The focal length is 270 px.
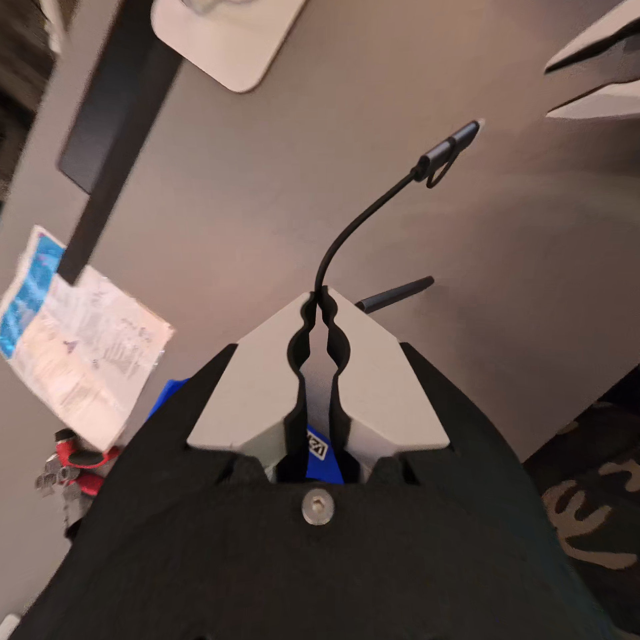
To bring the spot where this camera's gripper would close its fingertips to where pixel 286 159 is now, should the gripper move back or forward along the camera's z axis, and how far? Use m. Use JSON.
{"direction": "forward", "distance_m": 0.150}

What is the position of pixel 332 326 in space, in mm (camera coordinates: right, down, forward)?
(5, 2, 104)

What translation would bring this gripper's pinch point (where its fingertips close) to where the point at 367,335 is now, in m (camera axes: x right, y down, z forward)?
(0.018, 0.021, -0.052)

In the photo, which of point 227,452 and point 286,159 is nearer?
point 227,452

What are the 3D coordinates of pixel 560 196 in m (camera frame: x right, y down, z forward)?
(0.217, -0.112, 0.243)

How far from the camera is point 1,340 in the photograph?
430 millimetres

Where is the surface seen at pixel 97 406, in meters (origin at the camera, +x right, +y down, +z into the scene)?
(-0.333, 0.129, 0.401)

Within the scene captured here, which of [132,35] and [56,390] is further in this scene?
[56,390]

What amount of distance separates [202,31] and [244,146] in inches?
5.34

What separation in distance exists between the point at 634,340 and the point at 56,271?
2.296ft

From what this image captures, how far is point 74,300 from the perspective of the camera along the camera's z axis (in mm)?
398

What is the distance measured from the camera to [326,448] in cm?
30.1

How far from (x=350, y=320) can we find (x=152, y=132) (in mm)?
402

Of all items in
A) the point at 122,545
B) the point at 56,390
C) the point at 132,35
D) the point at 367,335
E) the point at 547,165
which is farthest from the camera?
the point at 56,390

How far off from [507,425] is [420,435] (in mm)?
277

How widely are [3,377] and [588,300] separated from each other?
84.1 centimetres

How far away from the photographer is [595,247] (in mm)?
240

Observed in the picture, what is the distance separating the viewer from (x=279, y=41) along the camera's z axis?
28.8cm

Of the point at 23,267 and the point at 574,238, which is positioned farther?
the point at 23,267

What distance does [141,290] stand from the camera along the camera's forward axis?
1.205 feet

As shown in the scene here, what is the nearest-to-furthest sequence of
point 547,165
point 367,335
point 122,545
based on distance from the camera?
1. point 122,545
2. point 367,335
3. point 547,165

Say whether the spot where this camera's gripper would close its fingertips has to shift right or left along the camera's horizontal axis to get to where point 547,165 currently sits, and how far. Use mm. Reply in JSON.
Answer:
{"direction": "right", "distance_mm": 206}

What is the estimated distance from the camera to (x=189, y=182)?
1.097ft

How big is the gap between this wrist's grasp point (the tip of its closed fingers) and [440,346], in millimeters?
186

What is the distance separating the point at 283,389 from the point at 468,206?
10.79 inches

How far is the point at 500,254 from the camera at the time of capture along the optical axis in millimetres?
259

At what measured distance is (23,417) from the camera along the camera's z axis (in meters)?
0.467
